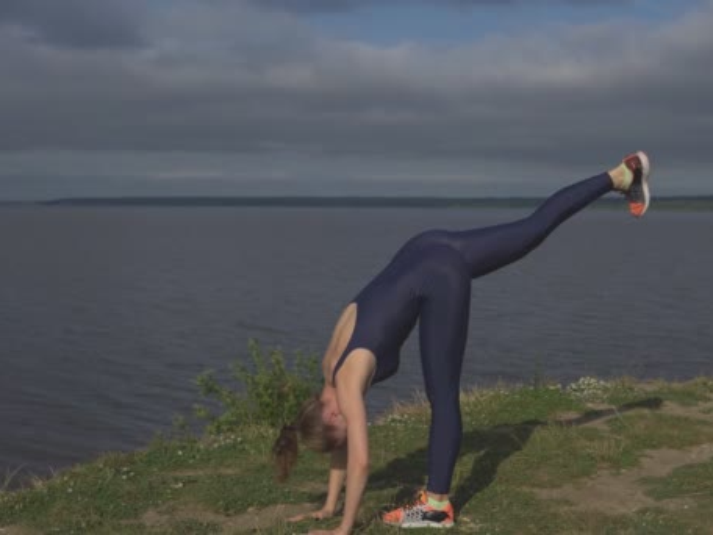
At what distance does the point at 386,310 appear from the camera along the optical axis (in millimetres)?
7668

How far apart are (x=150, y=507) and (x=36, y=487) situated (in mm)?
1732

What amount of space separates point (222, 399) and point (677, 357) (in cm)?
2053

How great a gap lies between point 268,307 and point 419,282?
35.3 meters

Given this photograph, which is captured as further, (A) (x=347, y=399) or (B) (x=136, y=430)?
(B) (x=136, y=430)

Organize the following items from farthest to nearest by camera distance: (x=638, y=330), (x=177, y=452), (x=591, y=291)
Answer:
(x=591, y=291) > (x=638, y=330) > (x=177, y=452)

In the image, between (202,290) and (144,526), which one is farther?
(202,290)

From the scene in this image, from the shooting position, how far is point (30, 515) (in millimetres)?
9112

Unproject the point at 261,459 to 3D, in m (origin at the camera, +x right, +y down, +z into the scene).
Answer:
(-1.11, 2.26, 10.84)

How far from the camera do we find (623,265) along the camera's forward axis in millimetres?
71630

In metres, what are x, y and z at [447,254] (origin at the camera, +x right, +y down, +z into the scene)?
(0.81, -0.12, 8.05)

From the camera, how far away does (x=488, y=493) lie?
9262mm

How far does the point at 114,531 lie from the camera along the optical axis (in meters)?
8.51

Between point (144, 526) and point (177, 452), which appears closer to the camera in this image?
point (144, 526)

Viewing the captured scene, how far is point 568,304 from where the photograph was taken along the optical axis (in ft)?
146

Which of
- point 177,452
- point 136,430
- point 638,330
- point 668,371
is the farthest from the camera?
point 638,330

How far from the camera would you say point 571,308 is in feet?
140

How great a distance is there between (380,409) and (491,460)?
418 inches

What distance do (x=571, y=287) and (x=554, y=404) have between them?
4119cm

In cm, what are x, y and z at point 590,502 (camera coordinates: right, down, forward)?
(231, 232, 893)

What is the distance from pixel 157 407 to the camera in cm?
2296

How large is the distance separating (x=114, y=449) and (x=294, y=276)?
4093cm

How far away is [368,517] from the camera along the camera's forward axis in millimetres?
8441
